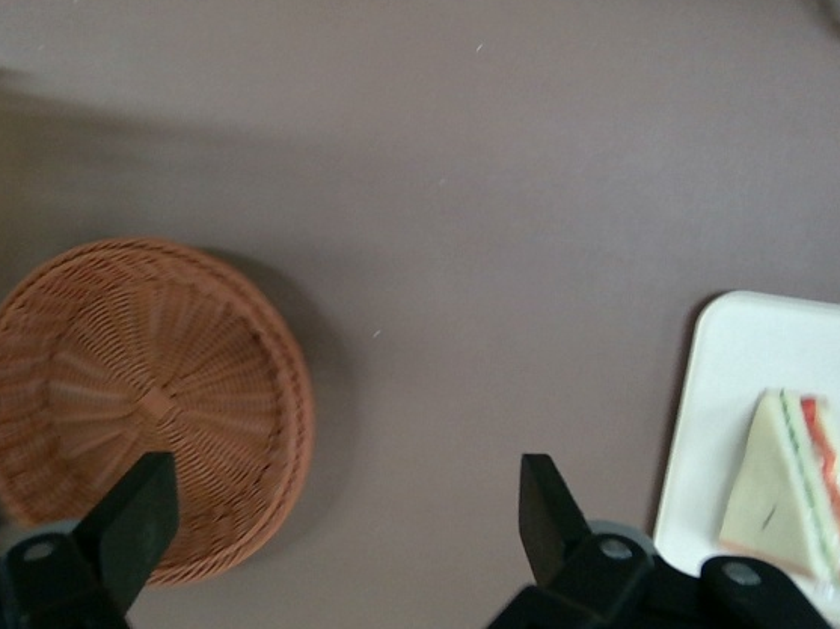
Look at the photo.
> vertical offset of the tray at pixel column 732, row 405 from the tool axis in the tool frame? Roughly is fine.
down by 11 cm
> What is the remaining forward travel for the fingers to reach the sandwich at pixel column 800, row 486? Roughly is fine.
25 cm
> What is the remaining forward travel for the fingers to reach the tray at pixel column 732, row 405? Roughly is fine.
31 cm
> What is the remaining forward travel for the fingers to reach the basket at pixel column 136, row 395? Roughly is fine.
35 cm
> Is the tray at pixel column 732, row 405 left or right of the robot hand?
right
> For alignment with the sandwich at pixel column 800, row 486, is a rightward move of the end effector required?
yep
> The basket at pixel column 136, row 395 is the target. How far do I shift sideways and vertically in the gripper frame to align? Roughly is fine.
left by 22 cm and down by 11 cm
